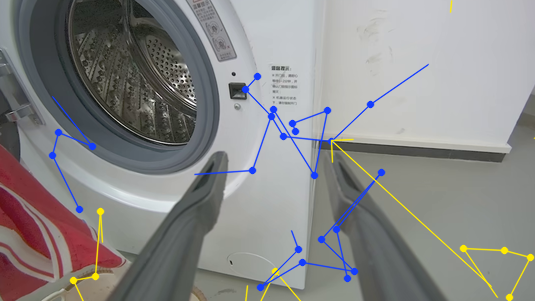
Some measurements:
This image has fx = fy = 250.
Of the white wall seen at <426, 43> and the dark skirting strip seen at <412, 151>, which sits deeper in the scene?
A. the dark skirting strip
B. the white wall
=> A
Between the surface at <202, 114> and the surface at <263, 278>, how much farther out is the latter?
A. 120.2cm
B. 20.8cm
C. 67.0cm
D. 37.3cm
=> B
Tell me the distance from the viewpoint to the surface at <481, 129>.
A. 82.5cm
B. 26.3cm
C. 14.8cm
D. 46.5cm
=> A
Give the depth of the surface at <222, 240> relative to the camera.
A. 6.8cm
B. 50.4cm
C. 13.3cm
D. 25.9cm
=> B
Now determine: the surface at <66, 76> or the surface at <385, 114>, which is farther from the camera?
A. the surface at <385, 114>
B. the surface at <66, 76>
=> A
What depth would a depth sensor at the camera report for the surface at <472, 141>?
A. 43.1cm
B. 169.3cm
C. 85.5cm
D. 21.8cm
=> C
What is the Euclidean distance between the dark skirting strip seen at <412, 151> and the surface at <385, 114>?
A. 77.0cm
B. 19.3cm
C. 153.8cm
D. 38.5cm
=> B
